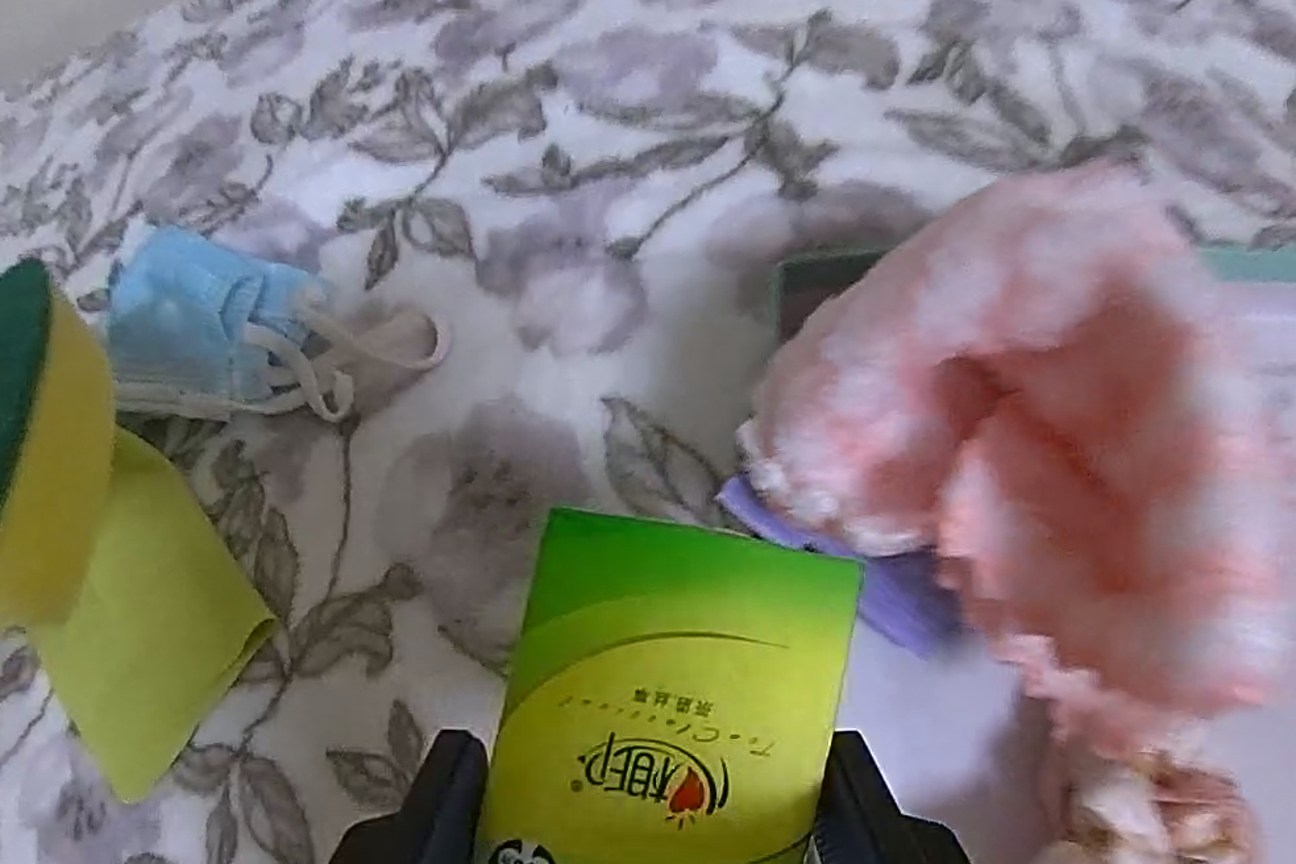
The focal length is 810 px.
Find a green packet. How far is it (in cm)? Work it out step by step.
Position in the image: (678, 663)
Edges: (505, 709), (821, 780)
Size in pixels = √((821 - 505)² + (780 - 709)²) = 324 px
Real size ≈ 4.4 cm
Depth = focal length · real size / size in pixels = 810 · 4.4 / 324 = 11.0 cm
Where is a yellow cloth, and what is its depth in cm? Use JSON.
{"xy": [166, 621], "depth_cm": 22.2}
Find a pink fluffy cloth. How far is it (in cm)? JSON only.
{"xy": [1030, 395], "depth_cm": 13.2}
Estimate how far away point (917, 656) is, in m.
0.182
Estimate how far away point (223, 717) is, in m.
0.211
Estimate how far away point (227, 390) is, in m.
0.238
